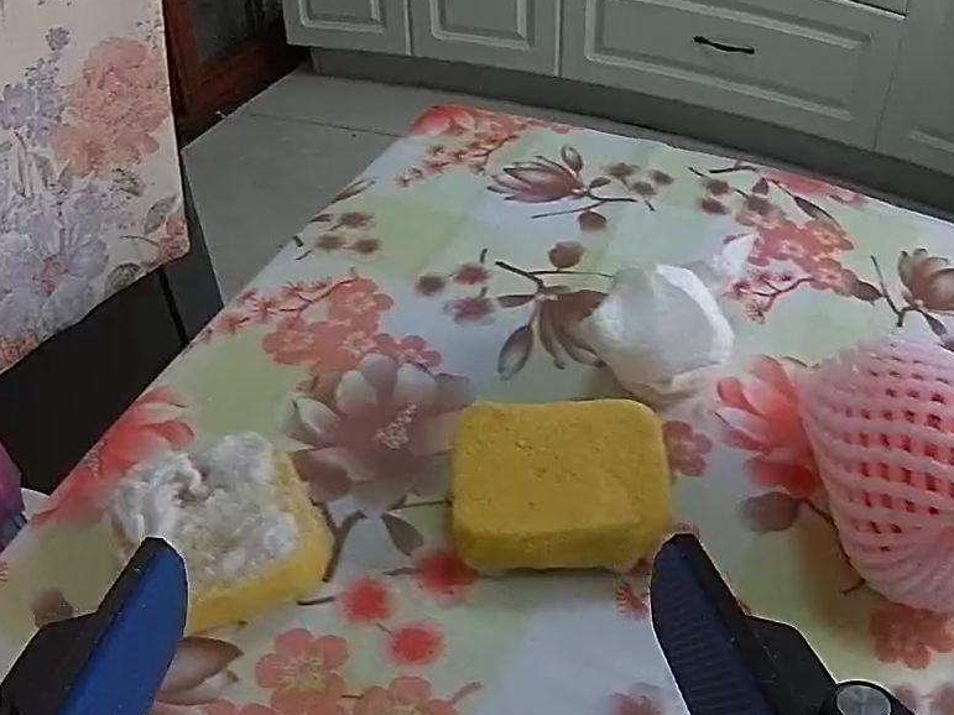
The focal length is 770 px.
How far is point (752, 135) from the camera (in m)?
1.511
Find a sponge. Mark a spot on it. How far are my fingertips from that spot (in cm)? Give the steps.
Where the fingertips would meet: at (425, 569), depth ≈ 12.9 cm
Sponge: at (562, 481), depth ≈ 22.4 cm
Forward = object depth - fingertip depth = 22.4 - 12.9 = 9.5 cm
Right of the fingertips ≈ 4.2 cm
Down from the fingertips ≈ 0.0 cm
Straight-line distance = sqrt(forward^2 + right^2 + down^2) = sqrt(9.5^2 + 4.2^2 + 0.0^2) = 10.4 cm
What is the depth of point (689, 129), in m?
1.580
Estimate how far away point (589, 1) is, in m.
1.490
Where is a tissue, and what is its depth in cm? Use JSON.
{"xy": [658, 325], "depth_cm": 25.6}
